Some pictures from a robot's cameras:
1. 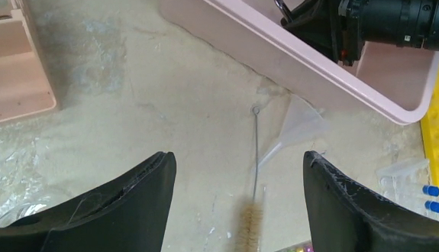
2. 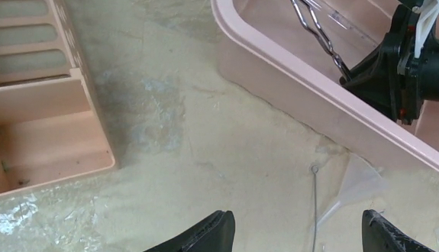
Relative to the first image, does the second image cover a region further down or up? up
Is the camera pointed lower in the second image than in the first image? no
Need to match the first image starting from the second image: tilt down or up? down
